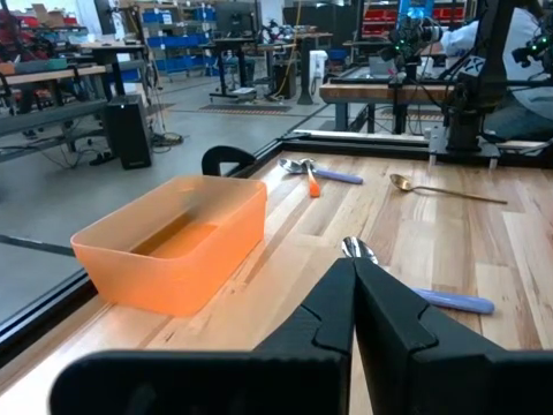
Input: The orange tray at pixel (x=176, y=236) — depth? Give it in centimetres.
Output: 46.6
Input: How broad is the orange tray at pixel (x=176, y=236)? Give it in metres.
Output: 0.191
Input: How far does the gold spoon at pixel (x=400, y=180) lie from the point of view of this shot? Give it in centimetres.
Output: 60.1
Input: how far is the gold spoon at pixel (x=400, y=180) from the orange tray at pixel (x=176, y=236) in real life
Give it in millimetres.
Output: 345
